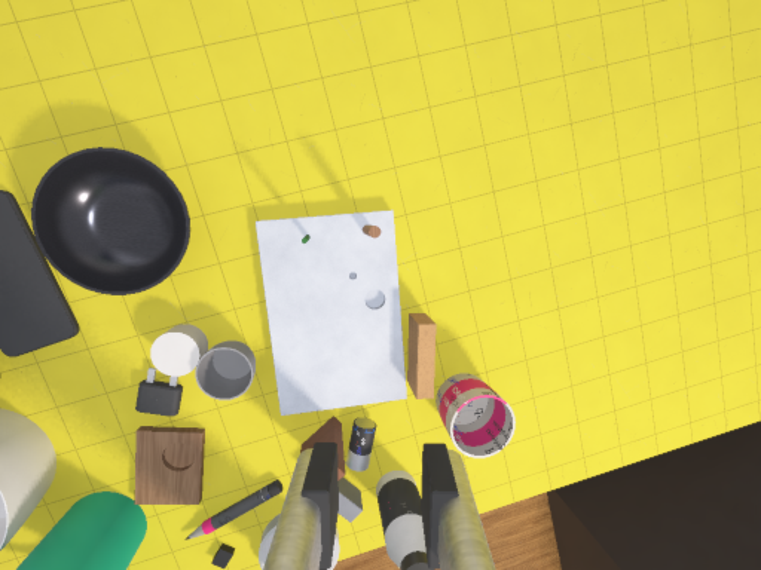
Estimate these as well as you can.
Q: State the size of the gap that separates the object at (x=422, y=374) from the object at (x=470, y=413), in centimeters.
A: 2.0 cm
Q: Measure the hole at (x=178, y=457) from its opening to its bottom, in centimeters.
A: 0.7 cm
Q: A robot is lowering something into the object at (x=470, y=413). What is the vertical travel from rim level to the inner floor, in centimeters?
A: 6.0 cm
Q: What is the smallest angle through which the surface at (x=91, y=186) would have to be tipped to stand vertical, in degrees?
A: 49°
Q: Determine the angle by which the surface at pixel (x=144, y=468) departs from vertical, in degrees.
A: 90°
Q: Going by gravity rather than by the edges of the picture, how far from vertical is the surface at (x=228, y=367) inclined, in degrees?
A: 89°
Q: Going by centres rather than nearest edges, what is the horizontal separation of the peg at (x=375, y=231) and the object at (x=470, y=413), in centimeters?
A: 22.6 cm
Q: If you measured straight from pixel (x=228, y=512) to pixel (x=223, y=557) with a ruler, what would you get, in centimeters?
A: 5.8 cm
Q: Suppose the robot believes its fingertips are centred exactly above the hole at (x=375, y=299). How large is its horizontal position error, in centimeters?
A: 3.4 cm
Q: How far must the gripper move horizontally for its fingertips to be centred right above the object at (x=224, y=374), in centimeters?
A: 13.4 cm
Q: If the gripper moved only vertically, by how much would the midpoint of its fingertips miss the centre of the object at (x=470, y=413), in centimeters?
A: 18.7 cm
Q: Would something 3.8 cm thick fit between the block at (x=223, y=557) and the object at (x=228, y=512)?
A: nope
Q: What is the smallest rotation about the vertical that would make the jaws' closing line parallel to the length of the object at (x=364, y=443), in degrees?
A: 80°
